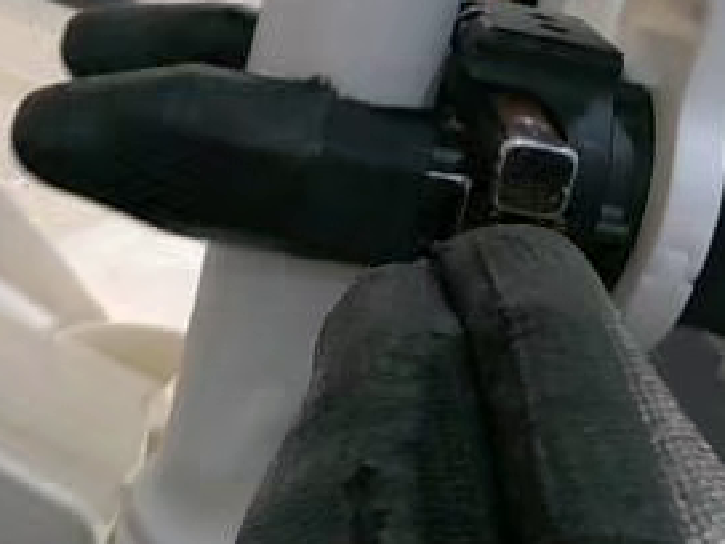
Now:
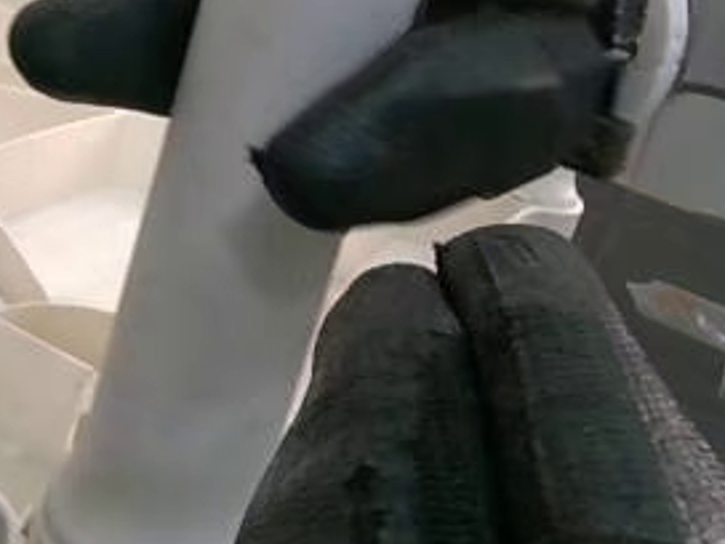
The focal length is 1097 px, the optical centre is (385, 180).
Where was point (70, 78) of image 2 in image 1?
moved
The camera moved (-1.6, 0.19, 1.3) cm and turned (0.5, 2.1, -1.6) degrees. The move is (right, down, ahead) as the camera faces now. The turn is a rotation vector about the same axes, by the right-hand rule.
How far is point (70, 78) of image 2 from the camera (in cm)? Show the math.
Same point in image 1: it moved, so can't triangulate
Depth ≈ 16.6 cm
